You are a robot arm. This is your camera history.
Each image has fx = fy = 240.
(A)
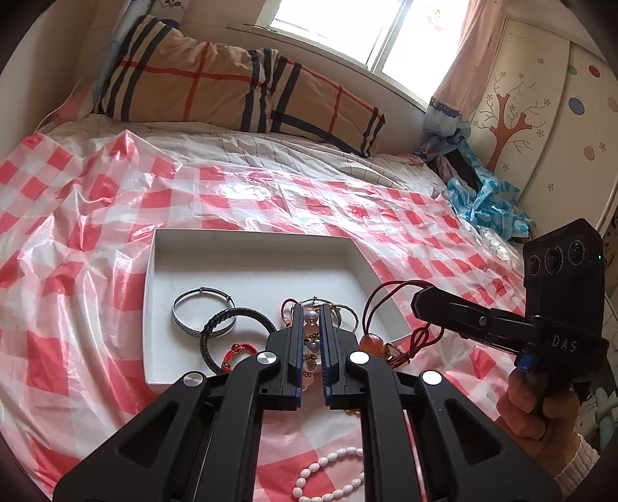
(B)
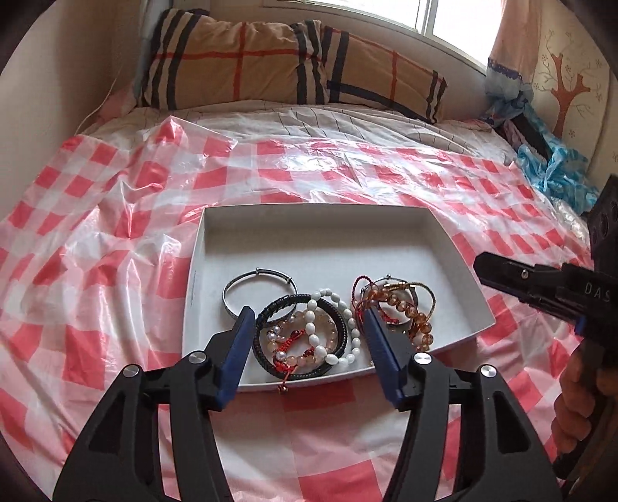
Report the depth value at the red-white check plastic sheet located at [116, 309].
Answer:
6.6 in
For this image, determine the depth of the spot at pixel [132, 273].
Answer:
7.7 in
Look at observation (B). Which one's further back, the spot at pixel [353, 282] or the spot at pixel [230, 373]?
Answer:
the spot at pixel [353, 282]
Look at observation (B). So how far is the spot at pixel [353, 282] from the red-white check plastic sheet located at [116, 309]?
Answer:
9.6 in
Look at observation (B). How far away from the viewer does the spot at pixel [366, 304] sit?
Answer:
8.4 in
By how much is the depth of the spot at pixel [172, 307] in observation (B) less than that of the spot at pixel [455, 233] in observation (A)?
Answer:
18.9 in
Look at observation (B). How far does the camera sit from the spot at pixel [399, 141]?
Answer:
23.1 in
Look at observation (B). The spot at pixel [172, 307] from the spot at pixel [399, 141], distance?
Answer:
26.0 in
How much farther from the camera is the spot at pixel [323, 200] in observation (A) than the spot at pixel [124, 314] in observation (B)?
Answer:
15.0 in
